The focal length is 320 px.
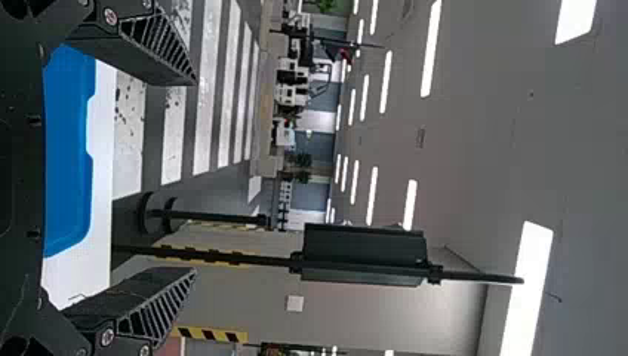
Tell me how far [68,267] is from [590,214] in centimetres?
226.4

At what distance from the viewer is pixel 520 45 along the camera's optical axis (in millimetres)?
2531

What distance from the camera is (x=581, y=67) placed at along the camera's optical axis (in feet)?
6.28

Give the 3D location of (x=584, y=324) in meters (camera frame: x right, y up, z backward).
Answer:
(1.429, -0.780, -1.683)

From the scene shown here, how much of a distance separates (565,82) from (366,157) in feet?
18.76

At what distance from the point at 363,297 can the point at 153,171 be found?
1911mm

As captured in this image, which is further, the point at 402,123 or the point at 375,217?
the point at 375,217

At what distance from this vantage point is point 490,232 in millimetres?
2622

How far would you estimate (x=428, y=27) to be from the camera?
188.26 inches

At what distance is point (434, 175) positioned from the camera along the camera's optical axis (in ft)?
12.76

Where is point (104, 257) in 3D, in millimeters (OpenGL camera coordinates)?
(-416, -160, -630)

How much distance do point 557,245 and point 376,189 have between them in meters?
4.66

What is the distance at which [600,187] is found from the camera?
1.69m

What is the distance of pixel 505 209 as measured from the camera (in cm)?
246.9

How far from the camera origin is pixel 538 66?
2.29 m

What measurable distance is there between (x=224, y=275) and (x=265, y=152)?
5222 mm

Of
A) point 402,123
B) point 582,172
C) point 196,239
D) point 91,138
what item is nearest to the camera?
point 91,138

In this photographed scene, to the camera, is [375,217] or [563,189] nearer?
[563,189]

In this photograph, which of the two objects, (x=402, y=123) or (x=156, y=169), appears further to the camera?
(x=402, y=123)

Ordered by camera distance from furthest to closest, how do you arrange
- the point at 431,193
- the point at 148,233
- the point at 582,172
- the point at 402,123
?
the point at 402,123
the point at 431,193
the point at 148,233
the point at 582,172

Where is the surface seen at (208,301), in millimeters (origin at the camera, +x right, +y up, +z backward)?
(-842, -992, -2530)

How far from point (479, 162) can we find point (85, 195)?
122.04 inches

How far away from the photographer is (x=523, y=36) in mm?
2503
